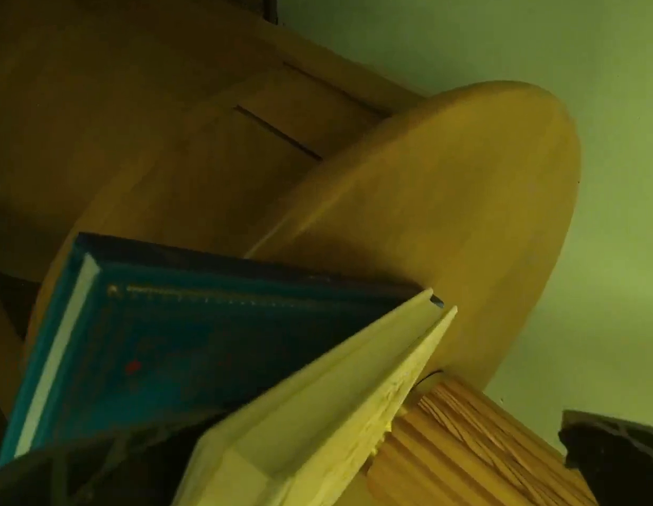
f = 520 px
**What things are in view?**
A blue book, a cream book-like object, rounded wooden furniture, a ridged wooden piece, a wall and dark gripper parts are in view.

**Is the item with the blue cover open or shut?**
Shut

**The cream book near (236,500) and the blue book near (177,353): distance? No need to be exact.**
Just about 8 centimetres.

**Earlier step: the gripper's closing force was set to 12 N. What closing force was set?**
The closing force was set to 12 N.

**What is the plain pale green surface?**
A wall

